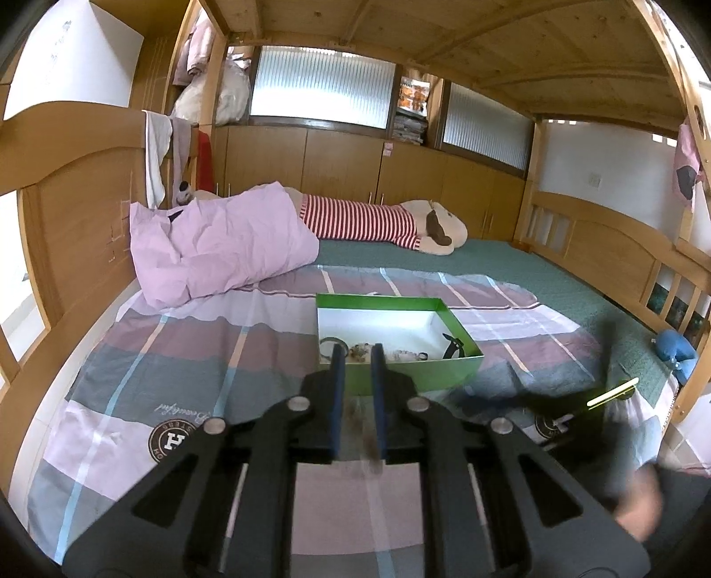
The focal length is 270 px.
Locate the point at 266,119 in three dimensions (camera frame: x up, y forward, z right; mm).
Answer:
(794, 1114, -434)

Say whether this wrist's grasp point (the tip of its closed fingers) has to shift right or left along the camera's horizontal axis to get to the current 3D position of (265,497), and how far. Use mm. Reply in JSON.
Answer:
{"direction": "left", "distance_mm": 20}

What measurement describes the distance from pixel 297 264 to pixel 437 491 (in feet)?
2.478

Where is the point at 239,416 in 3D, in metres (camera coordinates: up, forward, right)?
(-0.186, 0.322, -0.162)

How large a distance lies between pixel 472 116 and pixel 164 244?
5.343 feet

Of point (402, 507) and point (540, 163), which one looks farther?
point (540, 163)

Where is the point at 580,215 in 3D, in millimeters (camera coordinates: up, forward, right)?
(378, 1124, 1276)

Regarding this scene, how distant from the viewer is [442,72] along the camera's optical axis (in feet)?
3.458

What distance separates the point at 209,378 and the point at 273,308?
0.814ft

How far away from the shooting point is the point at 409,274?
86.3 cm

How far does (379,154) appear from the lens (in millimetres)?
1256

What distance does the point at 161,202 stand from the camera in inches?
24.42

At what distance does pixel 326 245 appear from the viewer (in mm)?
1041

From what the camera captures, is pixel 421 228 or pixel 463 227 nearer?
pixel 421 228

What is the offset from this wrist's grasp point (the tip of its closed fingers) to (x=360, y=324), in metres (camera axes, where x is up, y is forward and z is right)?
(-0.052, 0.437, 0.011)

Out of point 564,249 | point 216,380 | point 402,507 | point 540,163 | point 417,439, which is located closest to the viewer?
point 417,439

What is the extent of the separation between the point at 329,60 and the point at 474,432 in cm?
152.6

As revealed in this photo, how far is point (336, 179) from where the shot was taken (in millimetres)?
1264

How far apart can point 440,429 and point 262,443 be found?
50 mm

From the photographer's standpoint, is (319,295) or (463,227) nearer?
(319,295)

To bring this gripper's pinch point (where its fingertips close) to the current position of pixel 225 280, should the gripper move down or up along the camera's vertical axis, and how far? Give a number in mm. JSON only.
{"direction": "up", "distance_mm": 40}

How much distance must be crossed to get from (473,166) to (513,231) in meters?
0.575

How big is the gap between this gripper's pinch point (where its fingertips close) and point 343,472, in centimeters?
24.6

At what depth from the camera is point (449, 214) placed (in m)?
1.239

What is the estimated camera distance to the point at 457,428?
2.70 inches

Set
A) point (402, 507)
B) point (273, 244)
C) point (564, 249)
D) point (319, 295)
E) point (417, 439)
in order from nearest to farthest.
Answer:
1. point (417, 439)
2. point (402, 507)
3. point (319, 295)
4. point (273, 244)
5. point (564, 249)

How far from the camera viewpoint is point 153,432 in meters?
0.250
